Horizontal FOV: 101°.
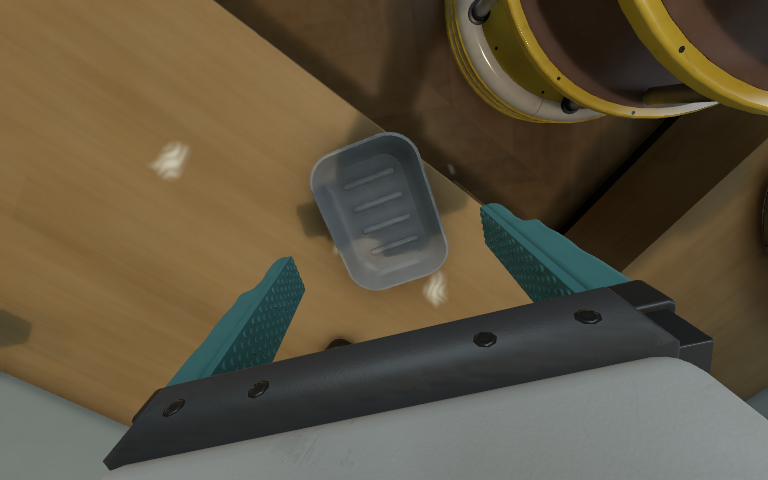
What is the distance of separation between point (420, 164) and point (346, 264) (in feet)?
0.337

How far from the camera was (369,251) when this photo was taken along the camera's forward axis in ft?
0.936

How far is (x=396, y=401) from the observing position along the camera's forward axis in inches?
2.27

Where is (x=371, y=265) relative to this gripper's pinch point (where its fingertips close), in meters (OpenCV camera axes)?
(-0.014, 0.017, 0.104)

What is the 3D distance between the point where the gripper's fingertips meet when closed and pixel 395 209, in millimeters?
92

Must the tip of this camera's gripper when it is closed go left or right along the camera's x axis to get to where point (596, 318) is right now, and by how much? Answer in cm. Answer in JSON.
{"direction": "right", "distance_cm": 3.9}

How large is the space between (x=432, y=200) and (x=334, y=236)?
0.085 metres

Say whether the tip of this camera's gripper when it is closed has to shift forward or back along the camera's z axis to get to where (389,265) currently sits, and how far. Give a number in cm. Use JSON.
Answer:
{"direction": "forward", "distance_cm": 10.4}

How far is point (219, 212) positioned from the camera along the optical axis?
279mm

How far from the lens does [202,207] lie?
0.277 m

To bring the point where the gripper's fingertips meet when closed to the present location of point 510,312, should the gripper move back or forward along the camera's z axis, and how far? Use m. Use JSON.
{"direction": "back", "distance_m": 0.115}

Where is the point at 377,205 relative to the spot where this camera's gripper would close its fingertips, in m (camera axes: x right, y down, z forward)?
(-0.008, -0.035, 0.082)

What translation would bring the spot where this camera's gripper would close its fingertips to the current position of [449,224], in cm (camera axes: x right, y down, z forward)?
(5.6, -2.0, 9.7)

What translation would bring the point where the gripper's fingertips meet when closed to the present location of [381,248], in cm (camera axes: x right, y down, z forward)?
(-0.5, 0.2, 9.5)

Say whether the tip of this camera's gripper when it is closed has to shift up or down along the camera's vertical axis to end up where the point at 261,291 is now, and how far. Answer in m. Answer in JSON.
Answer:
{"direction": "down", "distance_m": 0.018}

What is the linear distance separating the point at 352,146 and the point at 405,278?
0.119 m

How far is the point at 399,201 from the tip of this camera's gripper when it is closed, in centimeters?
9.3

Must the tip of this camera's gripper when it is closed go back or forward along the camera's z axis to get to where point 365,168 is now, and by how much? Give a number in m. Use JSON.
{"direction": "forward", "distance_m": 0.074}

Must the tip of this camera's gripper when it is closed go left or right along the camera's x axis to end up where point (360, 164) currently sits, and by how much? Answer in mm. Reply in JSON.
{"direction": "left", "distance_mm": 22}

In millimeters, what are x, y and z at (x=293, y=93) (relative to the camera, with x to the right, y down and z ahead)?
(-70, -113, 245)
